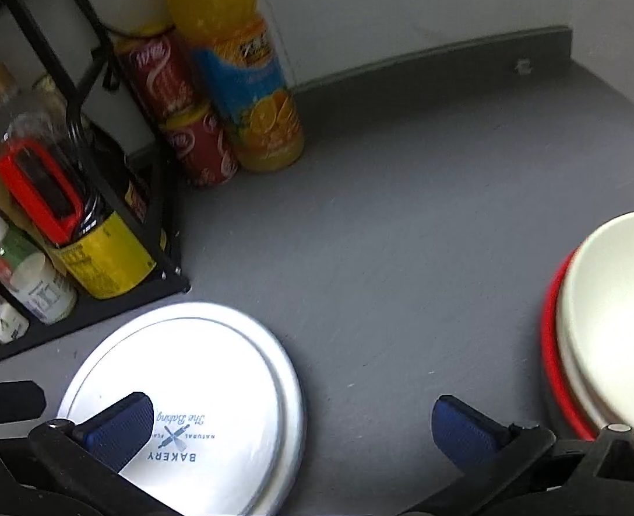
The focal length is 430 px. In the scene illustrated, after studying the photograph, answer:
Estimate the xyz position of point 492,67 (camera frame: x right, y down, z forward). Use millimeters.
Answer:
(223, -242, 476)

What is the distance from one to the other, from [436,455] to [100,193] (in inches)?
11.03

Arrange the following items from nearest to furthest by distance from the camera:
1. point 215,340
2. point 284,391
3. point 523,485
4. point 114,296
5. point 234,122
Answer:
point 523,485
point 284,391
point 215,340
point 114,296
point 234,122

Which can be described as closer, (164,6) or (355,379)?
(355,379)

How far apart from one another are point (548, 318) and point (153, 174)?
1.190ft

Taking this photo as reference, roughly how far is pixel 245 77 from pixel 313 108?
0.439 ft

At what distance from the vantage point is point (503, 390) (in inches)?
9.74

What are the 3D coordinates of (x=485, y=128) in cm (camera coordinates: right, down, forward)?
(17.7, -13.8, 41.7)

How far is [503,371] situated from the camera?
0.840 ft

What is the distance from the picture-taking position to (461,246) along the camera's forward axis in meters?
0.329

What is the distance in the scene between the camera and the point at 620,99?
0.405m

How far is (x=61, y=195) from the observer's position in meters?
0.288

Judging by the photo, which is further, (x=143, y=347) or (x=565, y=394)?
(x=143, y=347)

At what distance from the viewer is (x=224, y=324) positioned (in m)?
0.296

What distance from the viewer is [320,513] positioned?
0.744 feet

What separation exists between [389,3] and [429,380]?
39.0 centimetres

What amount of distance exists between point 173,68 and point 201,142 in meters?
0.083

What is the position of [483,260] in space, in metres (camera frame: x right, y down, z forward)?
(0.128, 0.000, 0.316)

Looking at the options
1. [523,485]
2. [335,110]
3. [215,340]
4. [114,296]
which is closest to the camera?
[523,485]

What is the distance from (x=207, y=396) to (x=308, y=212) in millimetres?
192

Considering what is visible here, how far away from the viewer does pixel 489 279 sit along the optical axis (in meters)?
0.303

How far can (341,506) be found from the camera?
0.745 ft

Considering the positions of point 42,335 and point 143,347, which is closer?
point 143,347
